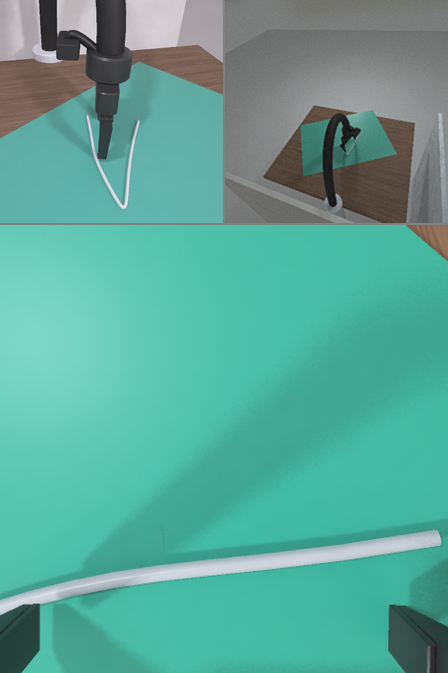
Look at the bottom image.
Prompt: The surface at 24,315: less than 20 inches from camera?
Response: Yes.

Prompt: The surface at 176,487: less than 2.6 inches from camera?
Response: No.

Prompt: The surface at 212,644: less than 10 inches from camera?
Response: Yes.

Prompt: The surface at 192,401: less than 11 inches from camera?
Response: Yes.

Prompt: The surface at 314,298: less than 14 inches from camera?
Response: Yes.

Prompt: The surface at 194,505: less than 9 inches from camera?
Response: Yes.

